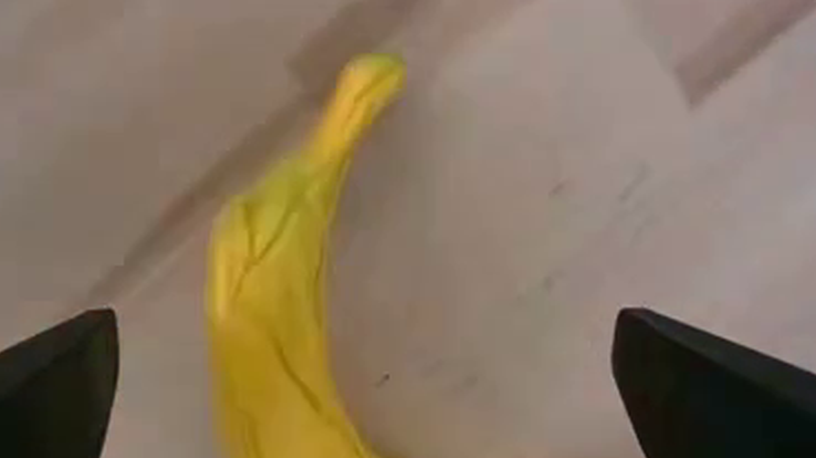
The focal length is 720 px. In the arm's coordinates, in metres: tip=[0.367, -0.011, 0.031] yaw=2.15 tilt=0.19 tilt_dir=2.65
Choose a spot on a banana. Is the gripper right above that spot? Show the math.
Banana: pixel (312, 403)
Where the gripper would land: (320, 247)
Offset right in the image ≈ -0.007 m
Offset up in the image ≈ -0.019 m
Image right, in the arm's axes = (cos(yaw), sin(yaw)) = (cos(2.15), sin(2.15)) = (-0.547, 0.837)
Image up, in the arm's axes = (-sin(yaw), cos(yaw)) = (-0.837, -0.547)
Move = offset right × image right + offset up × image up = -0.007 × (-0.547, 0.837) + (-0.019) × (-0.837, -0.547) = (0.020, 0.005) m
Goal = tip + move = (0.367, -0.011) + (0.020, 0.005) = (0.387, -0.006) m
Length of the move = √(0.020² + 0.005²) = 0.021 m
Lined up (within 0.02 m)? 0.021 ≥ 0.02, so no
